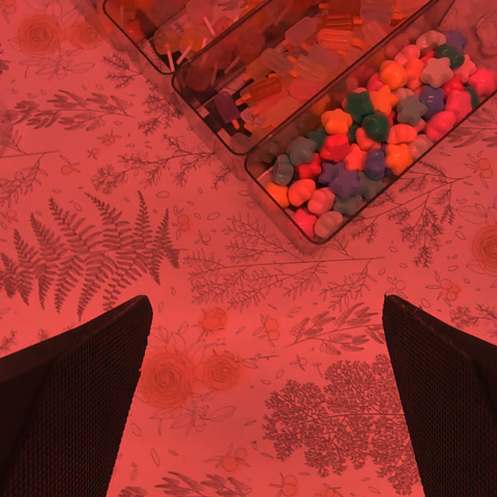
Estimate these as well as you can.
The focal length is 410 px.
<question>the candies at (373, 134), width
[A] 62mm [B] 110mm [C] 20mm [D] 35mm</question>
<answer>[C] 20mm</answer>
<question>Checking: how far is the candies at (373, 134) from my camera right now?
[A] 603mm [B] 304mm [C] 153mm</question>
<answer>[B] 304mm</answer>
